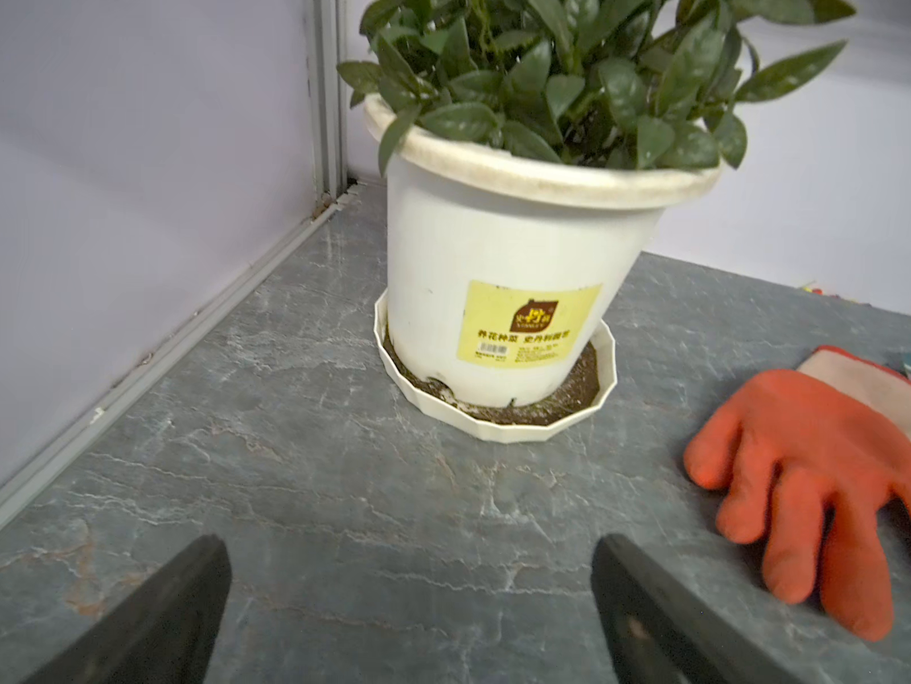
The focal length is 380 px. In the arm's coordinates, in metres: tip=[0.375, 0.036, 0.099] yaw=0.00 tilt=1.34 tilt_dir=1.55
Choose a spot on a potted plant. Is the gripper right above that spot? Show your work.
Potted plant: pixel (553, 122)
Going straight down, the gripper lands at: (384, 654)
Error right in the picture ≈ 0.048 m
Error up in the picture ≈ 0.114 m
Picture right, in the arm's axes = (cos(yaw), sin(yaw)) = (cos(0.00), sin(0.00)) = (1.000, 0.000)
Picture up, in the arm's axes = (-sin(yaw), cos(yaw)) = (0.000, 1.000)
Move = error right × picture right + error up × picture up = 0.048 × (1.000, 0.000) + 0.114 × (0.000, 1.000) = (0.048, 0.114) m
Goal = tip + move = (0.375, 0.036) + (0.048, 0.114) = (0.423, 0.150) m
Distance to move = √(0.048² + 0.114²) = 0.124 m
Lined up (within 0.02 m)? 0.124 ≥ 0.02, so no
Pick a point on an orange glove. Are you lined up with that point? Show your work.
Orange glove: pixel (792, 431)
Going straight down, the gripper lands at: (384, 654)
Error right in the picture ≈ 0.234 m
Error up in the picture ≈ 0.099 m
Picture right, in the arm's axes = (cos(yaw), sin(yaw)) = (cos(0.00), sin(0.00)) = (1.000, 0.000)
Picture up, in the arm's axes = (-sin(yaw), cos(yaw)) = (0.000, 1.000)
Move = error right × picture right + error up × picture up = 0.234 × (1.000, 0.000) + 0.099 × (0.000, 1.000) = (0.234, 0.099) m
Goal = tip + move = (0.375, 0.036) + (0.234, 0.099) = (0.609, 0.135) m
Distance to move = √(0.234² + 0.099²) = 0.254 m
Lined up (within 0.02 m)? 0.254 ≥ 0.02, so no
